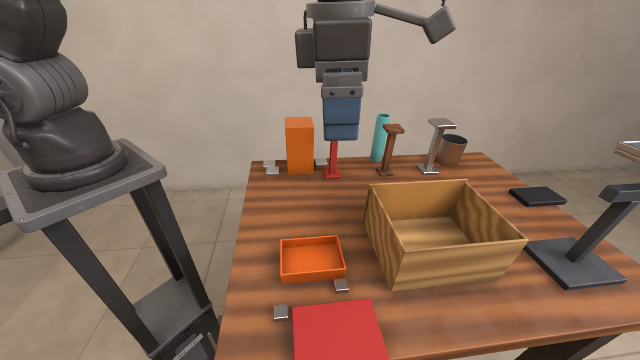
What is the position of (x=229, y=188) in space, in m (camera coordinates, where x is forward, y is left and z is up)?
(1.892, 0.698, -0.066)

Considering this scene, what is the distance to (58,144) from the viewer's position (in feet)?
1.145

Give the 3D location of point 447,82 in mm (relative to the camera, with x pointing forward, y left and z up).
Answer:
(1656, -860, 658)

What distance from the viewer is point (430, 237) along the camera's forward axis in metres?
0.446

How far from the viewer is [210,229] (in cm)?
153.7

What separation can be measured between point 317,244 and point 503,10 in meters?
1.865

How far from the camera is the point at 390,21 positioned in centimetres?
140.8

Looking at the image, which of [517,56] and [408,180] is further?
[517,56]

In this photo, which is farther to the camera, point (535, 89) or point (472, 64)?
point (535, 89)

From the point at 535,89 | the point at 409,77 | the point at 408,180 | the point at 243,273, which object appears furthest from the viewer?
the point at 535,89

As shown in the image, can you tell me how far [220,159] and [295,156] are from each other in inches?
52.58

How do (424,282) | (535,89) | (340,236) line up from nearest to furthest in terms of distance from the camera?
(424,282) → (340,236) → (535,89)

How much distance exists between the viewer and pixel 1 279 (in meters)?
1.220

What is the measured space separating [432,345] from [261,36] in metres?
1.534

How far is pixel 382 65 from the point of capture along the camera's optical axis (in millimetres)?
1539

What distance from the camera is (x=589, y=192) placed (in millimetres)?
1995

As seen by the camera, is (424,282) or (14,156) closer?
(424,282)

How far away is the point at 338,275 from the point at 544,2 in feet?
6.809

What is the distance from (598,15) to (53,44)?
257.1 cm

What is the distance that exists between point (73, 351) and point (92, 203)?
1093mm

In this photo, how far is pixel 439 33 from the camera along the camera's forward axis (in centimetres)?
23.7

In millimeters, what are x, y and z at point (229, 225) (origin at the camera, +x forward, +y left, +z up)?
(1570, 579, -291)

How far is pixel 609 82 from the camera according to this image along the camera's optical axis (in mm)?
1818
